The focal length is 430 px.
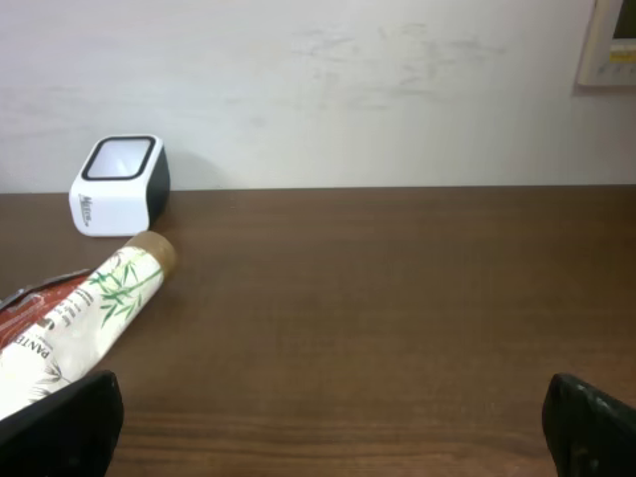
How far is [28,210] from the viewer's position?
1.950 ft

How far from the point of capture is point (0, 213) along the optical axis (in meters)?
0.588

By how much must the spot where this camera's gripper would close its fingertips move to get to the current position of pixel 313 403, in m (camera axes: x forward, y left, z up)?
(0.204, 0.006, -0.080)

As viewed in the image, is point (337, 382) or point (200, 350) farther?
point (200, 350)

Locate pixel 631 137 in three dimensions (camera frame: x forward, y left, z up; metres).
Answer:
(0.586, -0.441, 0.143)

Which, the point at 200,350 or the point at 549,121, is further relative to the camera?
the point at 549,121

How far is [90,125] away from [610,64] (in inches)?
27.25

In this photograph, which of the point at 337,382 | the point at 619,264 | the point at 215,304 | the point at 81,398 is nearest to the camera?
the point at 81,398

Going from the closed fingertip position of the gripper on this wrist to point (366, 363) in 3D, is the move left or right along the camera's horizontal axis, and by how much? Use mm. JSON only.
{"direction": "right", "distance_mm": 35}

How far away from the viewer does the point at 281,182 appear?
63.2 centimetres

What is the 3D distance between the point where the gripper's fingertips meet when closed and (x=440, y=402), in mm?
231

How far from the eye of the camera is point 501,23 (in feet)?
1.715

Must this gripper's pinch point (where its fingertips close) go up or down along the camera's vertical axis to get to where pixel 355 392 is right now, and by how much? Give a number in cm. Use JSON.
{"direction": "down", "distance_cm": 7.5}

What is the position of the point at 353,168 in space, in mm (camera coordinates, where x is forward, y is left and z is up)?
(619, -51, 100)

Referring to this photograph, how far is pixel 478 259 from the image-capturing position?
0.455m

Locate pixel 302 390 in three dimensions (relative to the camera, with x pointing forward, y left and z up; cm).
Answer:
(31.0, 1.1, -10.9)

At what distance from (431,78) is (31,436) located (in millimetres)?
576

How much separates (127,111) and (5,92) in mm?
160

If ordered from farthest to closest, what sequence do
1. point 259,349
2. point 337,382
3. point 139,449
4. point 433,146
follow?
point 433,146 > point 259,349 > point 337,382 > point 139,449

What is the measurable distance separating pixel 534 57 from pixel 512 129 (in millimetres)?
93

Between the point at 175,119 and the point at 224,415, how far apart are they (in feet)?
1.413

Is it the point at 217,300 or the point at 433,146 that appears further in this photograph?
the point at 433,146

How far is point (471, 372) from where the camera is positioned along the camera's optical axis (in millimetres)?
318

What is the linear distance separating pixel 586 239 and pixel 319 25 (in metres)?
0.408

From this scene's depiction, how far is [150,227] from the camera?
52.1 centimetres

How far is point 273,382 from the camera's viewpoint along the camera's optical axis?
317 millimetres

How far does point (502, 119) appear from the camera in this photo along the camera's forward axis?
0.580 m
